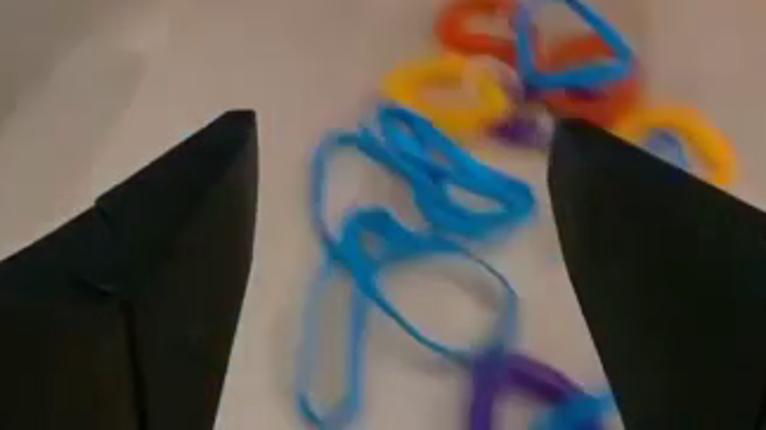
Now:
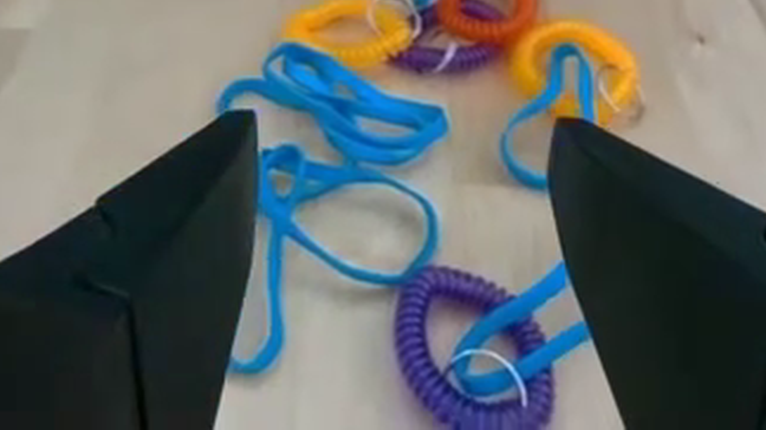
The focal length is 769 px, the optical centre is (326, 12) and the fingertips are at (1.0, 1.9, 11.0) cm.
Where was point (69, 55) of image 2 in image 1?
[181, 91]
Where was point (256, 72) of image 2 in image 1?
[353, 128]
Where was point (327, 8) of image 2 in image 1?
[427, 67]
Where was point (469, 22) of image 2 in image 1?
[569, 96]
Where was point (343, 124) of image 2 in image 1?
[434, 191]
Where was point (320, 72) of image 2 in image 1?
[416, 134]
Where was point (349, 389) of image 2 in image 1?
out of view
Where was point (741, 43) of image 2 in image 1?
out of view
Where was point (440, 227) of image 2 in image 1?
[519, 308]
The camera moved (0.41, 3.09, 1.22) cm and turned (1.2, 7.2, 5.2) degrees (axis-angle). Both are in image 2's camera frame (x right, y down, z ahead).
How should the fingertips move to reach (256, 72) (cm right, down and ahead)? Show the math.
Match in image 1: (353, 128)
Lens distortion: small
With the camera's turn undone = (353, 128) rotated by (-1.2, -7.2, -5.2) degrees = (267, 146)
Disparity in y = 146 - 72 = 74 px
Pixels from centre = 146 - 12 = 134 px
Depth = (focal length × move down - pixels from centre × move ahead) / disparity = (769 × 3.09 - 134 × 1.22) / 74 = (2376.21 - 163.48) / 74 = 2212.73 / 74 = 29.9 cm
Right of the camera = (x - centre x) × depth / focal length = (256 - 326) × 29.9 / 769 = -2.7 cm
Down from the camera = (y - centre y) × depth / focal length = (72 - 12) × 29.9 / 769 = 2.3 cm
Offset = (right, down, depth) - fingertips = (-2.7, 2.3, 29.9) - (1.0, 1.9, 11.0) = (-3.7, 0.4, 18.9) cm
Would the fingertips close on that exact spot? no
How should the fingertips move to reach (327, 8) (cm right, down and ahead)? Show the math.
Match in image 1: (427, 67)
Lens distortion: small
With the camera's turn undone = (427, 67) rotated by (-1.2, -7.2, -5.2) degrees = (335, 78)
Disparity in y = 78 - 8 = 70 px
Pixels from centre = 78 - 12 = 66 px
Depth = (focal length × move down - pixels from centre × move ahead) / disparity = (769 × 3.09 - 66 × 1.22) / 70 = (2376.21 - 80.52) / 70 = 2295.69 / 70 = 32.8 cm
Right of the camera = (x - centre x) × depth / focal length = (327 - 326) × 32.8 / 769 = 0.0 cm
Down from the camera = (y - centre y) × depth / focal length = (8 - 12) × 32.8 / 769 = -0.2 cm
Offset = (right, down, depth) - fingertips = (0.0, -0.2, 32.8) - (1.0, 1.9, 11.0) = (-1.0, -2.1, 21.8) cm
Would the fingertips close on that exact spot? no
